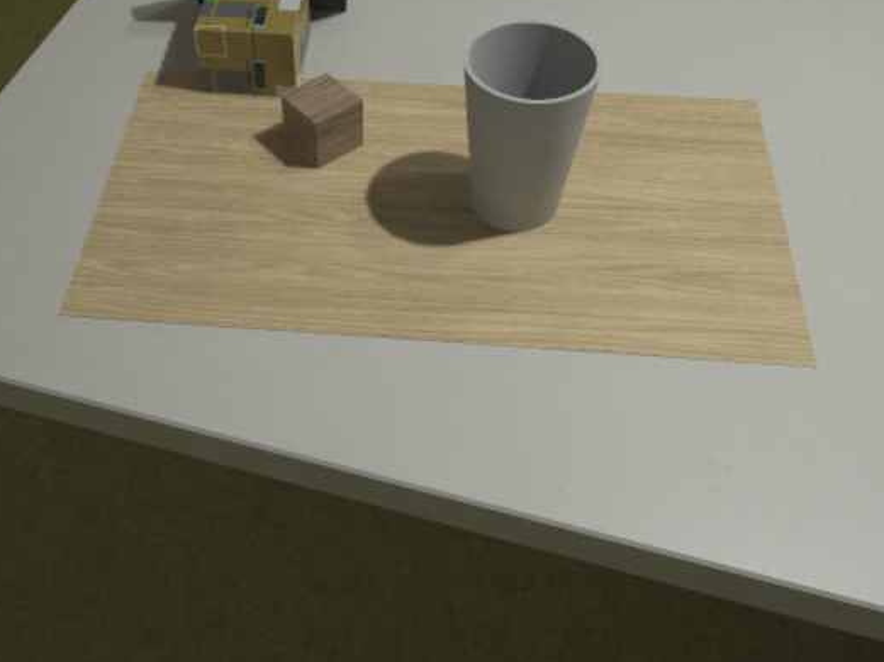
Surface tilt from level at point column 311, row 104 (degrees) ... 1
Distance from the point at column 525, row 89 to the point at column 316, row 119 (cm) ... 13.1
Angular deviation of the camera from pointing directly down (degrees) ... 40
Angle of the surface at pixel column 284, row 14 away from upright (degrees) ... 90
